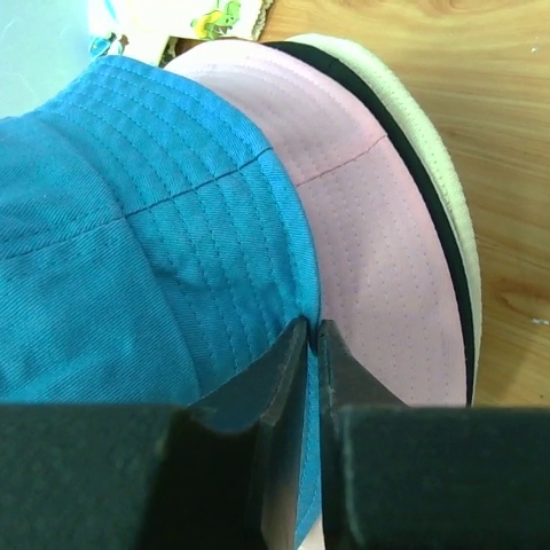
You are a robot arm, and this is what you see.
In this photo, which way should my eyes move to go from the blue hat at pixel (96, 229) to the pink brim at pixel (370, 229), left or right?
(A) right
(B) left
A
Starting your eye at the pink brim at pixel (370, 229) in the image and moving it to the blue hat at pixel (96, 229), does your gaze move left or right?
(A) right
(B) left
B
